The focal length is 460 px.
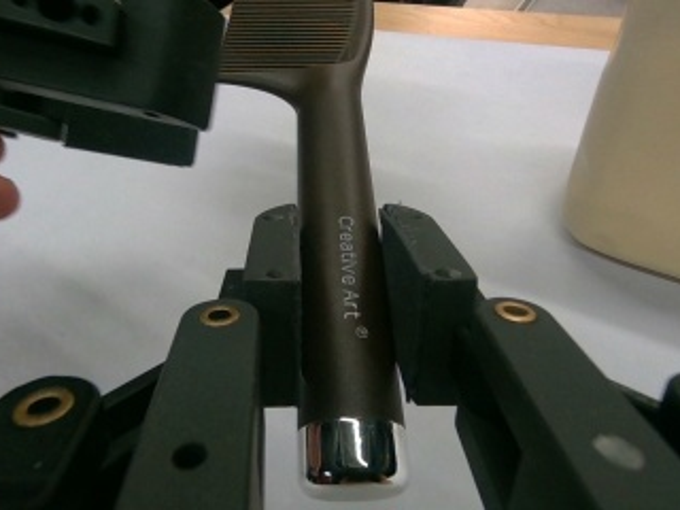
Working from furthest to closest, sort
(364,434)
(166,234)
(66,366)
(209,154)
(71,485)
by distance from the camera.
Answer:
(209,154) > (166,234) > (66,366) > (364,434) > (71,485)

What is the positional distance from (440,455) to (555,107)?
0.211 m

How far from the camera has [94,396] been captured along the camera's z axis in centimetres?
5.8

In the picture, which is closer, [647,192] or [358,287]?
[358,287]

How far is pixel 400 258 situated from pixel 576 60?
0.283 m

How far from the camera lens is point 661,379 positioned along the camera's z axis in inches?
6.31

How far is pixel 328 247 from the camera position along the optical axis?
91 mm

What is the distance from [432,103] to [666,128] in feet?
0.532

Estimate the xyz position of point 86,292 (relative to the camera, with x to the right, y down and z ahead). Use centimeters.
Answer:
(-12.2, 1.8, 21.3)

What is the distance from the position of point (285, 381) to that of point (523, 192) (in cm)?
18.5

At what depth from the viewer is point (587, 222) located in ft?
0.599

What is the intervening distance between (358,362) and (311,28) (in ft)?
0.354

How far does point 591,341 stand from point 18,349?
0.769ft

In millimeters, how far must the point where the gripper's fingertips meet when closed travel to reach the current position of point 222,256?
122

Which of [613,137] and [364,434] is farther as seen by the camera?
[613,137]

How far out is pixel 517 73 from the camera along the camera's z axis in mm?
300

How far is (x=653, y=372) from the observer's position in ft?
0.532

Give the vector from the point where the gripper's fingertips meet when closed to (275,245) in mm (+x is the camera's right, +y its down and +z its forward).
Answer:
(-13, -8, -29)

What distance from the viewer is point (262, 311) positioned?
7.6 centimetres

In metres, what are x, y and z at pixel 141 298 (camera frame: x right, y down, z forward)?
(-0.092, 0.020, 0.207)

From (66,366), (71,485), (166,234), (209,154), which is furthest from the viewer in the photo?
(209,154)

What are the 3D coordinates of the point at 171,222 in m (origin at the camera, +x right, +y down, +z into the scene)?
(-0.091, -0.018, 0.242)

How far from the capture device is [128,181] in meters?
0.272

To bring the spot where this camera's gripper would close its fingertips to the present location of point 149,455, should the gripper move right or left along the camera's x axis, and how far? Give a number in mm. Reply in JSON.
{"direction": "left", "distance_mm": 20}

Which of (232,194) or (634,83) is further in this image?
(232,194)

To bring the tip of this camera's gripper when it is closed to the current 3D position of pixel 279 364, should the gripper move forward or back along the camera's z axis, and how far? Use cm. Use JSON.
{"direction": "back", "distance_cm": 3.5}

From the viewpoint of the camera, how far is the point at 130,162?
0.288 metres
